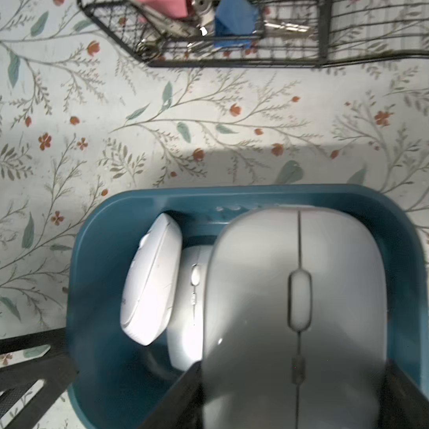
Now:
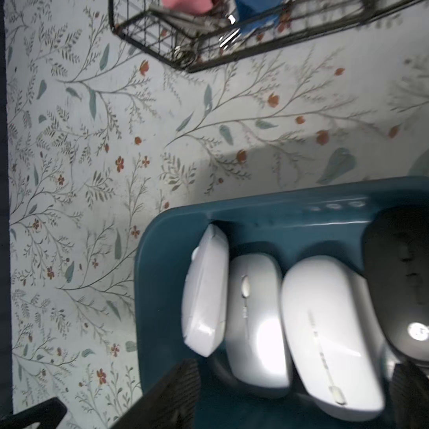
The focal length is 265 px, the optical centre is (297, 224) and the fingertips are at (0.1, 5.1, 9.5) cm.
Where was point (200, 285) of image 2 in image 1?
[151, 270]
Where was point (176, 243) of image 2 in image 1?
[124, 228]
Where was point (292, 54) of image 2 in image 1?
[256, 75]
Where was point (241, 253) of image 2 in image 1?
[192, 244]
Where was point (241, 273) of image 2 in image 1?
[192, 262]
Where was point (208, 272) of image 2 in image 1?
[161, 257]
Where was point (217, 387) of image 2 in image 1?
[150, 381]
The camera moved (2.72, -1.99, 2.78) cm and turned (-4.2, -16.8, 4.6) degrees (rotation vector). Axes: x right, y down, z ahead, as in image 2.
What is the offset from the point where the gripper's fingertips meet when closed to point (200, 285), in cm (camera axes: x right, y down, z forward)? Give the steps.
Same point in image 1: (151, 270)
Lens distortion: small
Without the rotation = (151, 270) rotated by (4.2, 16.8, -4.6) degrees = (244, 254)
Parallax in x = 244 - 200 = 44 px
Pixels from centre = 244 - 297 = -53 px
Depth = (focal length · move right - pixels from centre · move ahead) / parallax = (265 · 2.72 - (-53) · 2.78) / 44 = (720.8 - (-147.34)) / 44 = 868.14 / 44 = 19.7 cm
Right of the camera ≈ -7.2 cm
Down from the camera ≈ 4.3 cm
Offset = (right, down, depth) - fingertips = (-7.2, 4.3, 19.7) - (0.1, 5.1, 9.5) = (-7.3, -0.8, 10.2) cm
Between the fingers? no
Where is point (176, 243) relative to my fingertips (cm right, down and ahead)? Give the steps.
Same point in image 1: (124, 228)
Lens distortion: small
Without the rotation = (124, 228) rotated by (4.2, 16.8, -4.6) degrees = (219, 218)
Parallax in x = 219 - 176 = 43 px
Pixels from centre = 219 - 297 = -78 px
Depth = (focal length · move right - pixels from centre · move ahead) / parallax = (265 · 2.72 - (-78) · 2.78) / 43 = (720.8 - (-216.84)) / 43 = 937.64 / 43 = 21.8 cm
Right of the camera = (x - centre x) · depth / focal length = (176 - 297) · 21.8 / 265 = -10.0 cm
Down from the camera = (y - centre y) · depth / focal length = (243 - 224) · 21.8 / 265 = 1.6 cm
Offset = (right, down, depth) - fingertips = (-10.0, 1.6, 21.8) - (0.1, 5.1, 9.5) = (-10.1, -3.5, 12.3) cm
Between the fingers? no
